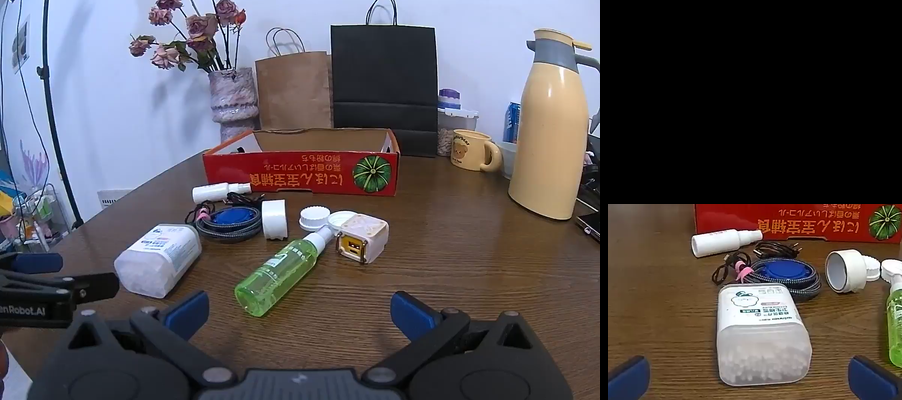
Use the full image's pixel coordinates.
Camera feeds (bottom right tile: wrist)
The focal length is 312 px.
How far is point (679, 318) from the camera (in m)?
0.292
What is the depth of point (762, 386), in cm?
22.2
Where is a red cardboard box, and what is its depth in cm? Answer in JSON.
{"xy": [799, 220], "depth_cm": 44.1}
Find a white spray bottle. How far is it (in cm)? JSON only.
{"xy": [724, 242], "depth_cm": 40.4}
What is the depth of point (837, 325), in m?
0.288
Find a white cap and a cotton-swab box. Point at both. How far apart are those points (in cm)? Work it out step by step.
White cap: at (845, 270), depth: about 31.3 cm
Cotton-swab box: at (762, 335), depth: about 20.9 cm
Offset across the image: about 10.3 cm
Depth offset = 31.3 - 20.9 = 10.4 cm
Total distance = sqrt(offset across the image^2 + depth offset^2) = sqrt(10.3^2 + 10.4^2) = 14.6 cm
